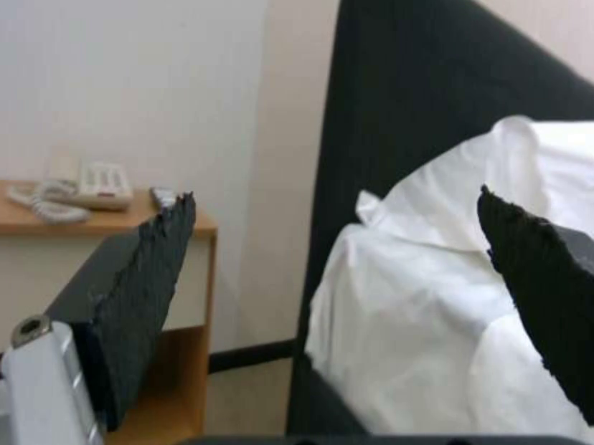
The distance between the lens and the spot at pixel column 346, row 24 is 46.5 cm.
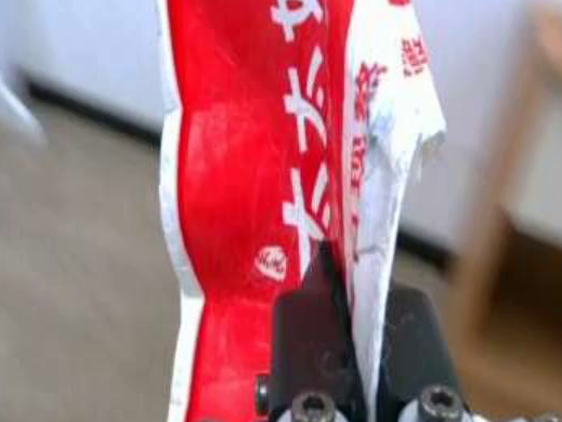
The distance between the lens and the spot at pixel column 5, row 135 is 127.2 cm.
